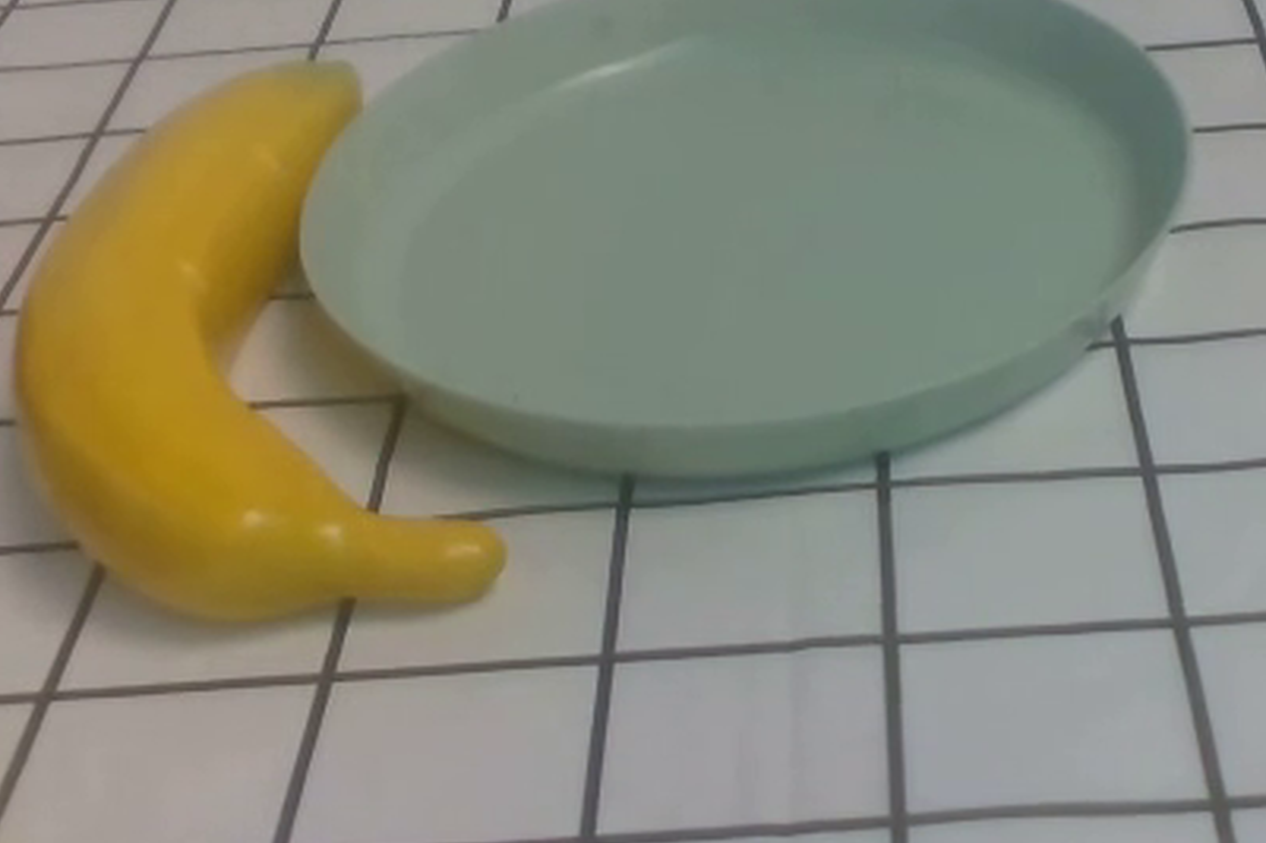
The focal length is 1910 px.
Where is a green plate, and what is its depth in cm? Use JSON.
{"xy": [734, 219], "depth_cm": 43.0}
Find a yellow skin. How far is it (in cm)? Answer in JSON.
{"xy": [181, 487], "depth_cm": 33.3}
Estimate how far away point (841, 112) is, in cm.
46.2
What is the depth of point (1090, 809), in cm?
29.4
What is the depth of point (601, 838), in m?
0.300
